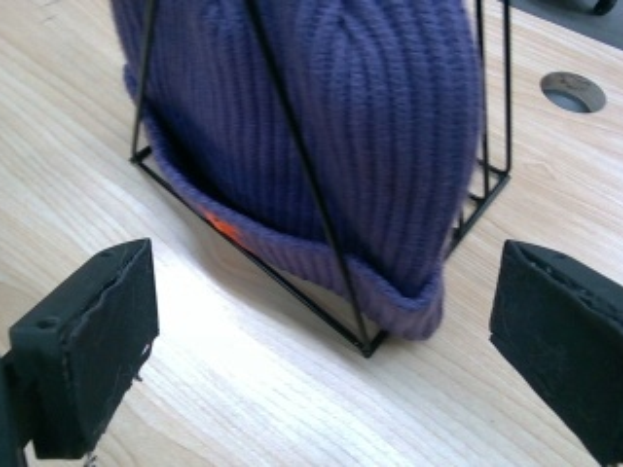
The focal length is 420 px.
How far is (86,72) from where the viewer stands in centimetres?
31.4

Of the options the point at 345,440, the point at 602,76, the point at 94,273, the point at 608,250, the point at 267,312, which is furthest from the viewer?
the point at 602,76

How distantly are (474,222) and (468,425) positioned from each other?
117 mm

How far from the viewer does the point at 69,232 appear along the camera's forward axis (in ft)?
0.782

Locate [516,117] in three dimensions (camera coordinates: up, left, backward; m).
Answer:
(0.085, -0.151, -0.319)

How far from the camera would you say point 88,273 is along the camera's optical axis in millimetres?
78

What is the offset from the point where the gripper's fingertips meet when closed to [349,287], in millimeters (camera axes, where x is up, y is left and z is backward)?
(-16, -14, -69)

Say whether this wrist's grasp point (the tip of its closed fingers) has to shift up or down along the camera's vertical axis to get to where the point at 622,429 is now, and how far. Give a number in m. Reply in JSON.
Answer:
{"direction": "down", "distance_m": 0.023}

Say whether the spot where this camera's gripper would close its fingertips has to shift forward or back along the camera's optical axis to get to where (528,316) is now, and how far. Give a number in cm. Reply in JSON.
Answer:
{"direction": "back", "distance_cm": 2.7}

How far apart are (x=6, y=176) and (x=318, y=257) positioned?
21.4 cm

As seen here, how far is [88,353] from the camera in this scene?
0.066 m

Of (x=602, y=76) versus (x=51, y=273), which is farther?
(x=602, y=76)

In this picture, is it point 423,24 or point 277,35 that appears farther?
point 277,35

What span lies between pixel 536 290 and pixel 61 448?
0.087 meters

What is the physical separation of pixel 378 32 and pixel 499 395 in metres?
0.177

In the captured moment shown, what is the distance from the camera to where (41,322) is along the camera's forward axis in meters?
0.062

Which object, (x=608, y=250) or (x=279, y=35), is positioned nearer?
(x=279, y=35)

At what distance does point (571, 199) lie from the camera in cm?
28.0

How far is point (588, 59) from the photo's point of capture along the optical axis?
0.365m

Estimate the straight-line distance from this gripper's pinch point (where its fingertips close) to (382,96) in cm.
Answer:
5.2

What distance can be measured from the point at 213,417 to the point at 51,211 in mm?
157

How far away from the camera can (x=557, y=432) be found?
202 mm

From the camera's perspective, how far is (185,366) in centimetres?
20.4

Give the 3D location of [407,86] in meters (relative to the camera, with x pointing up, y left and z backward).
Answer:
(0.042, -0.028, -0.124)

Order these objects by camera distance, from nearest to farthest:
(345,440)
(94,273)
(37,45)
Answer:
(94,273)
(345,440)
(37,45)

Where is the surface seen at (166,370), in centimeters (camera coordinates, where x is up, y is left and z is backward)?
(-6.7, 7.1, -20.2)

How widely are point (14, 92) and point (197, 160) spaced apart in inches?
7.13
